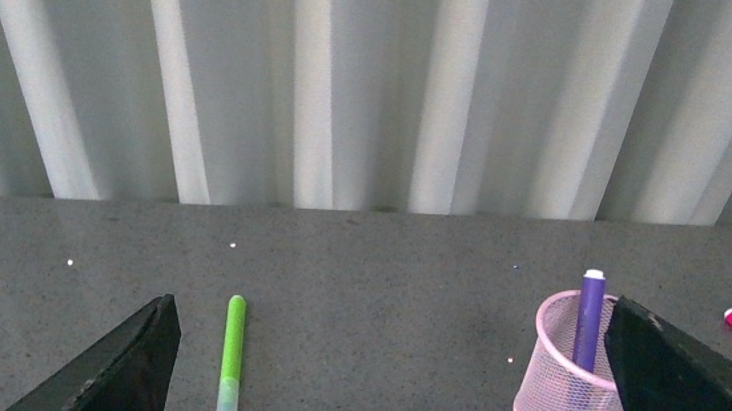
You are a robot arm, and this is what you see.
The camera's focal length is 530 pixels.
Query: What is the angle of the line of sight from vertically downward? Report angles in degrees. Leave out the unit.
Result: 60
